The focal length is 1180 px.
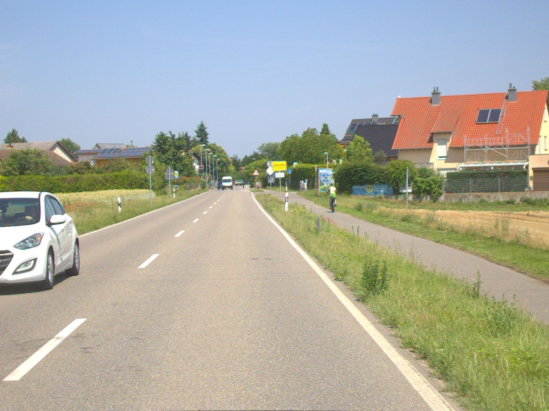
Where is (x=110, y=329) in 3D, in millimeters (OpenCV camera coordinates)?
(-1687, 1274, 12086)

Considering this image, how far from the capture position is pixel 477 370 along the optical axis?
8327 mm

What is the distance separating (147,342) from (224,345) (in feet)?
2.49

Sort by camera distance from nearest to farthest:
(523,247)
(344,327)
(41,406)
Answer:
(41,406)
(344,327)
(523,247)

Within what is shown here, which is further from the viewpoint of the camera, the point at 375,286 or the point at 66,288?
the point at 66,288

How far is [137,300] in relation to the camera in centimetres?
1503

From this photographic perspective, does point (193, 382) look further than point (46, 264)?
No

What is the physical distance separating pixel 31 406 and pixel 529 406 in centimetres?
327

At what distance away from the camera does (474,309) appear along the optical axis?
1327 cm

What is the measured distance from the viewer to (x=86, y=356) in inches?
401

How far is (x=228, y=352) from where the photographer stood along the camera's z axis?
1047 cm

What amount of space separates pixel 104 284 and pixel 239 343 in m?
6.80

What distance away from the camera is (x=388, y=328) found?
40.1 feet

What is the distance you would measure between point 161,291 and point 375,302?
128 inches

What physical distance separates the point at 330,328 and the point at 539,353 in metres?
3.07

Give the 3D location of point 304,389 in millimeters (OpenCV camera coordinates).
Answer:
(219, 1345, 8628)

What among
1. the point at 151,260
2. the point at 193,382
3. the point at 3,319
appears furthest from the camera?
the point at 151,260

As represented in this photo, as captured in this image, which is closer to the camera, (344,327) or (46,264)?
(344,327)

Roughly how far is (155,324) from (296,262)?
9869 mm

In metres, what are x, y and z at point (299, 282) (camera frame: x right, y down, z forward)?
(0.38, 1.16, 17.91)

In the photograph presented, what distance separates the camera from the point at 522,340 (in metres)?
10.6

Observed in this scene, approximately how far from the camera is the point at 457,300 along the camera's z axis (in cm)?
1473

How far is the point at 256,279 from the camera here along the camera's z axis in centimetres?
1825
